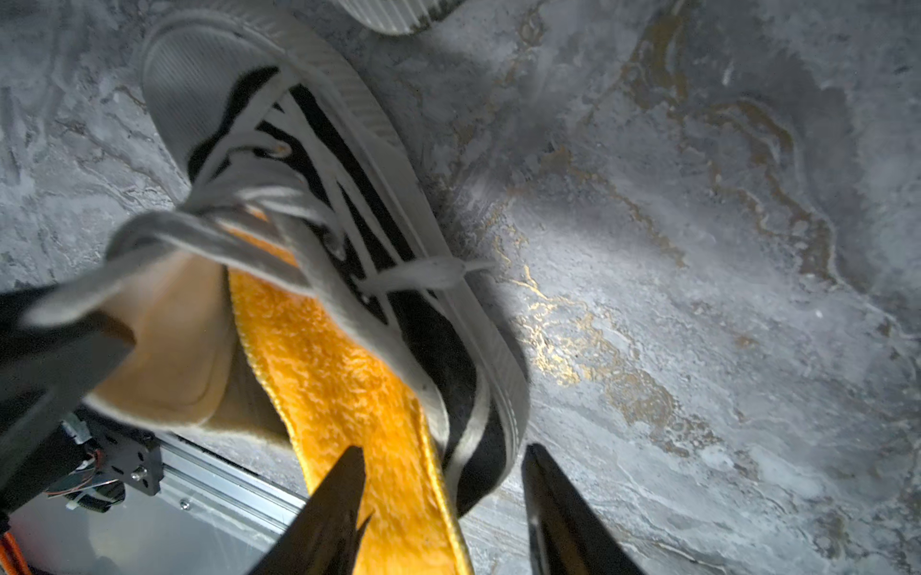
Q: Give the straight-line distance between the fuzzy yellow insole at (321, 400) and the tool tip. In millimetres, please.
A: 56
